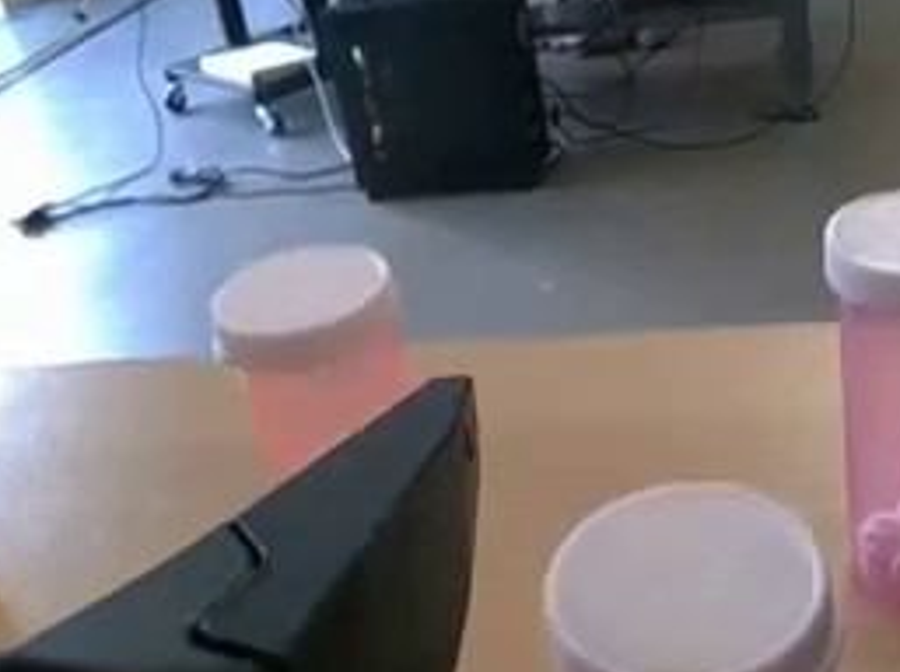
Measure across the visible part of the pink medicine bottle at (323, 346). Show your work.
Real size ≈ 2.4 cm
Edge pixels: (242, 380), (397, 316)
Size in the image = sqrt((397 - 242)^2 + (380 - 316)^2) = 168 px
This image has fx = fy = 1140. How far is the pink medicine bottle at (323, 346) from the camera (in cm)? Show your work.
Depth = focal length * real size / size in the image = 1140 * 2.4 / 168 = 16.3 cm
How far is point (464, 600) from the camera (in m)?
0.097
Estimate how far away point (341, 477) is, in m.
0.082
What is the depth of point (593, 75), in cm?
348.4
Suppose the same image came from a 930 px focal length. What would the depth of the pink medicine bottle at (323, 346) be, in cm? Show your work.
Depth = focal length * real size / size in the image = 930 * 2.4 / 168 = 13.3 cm
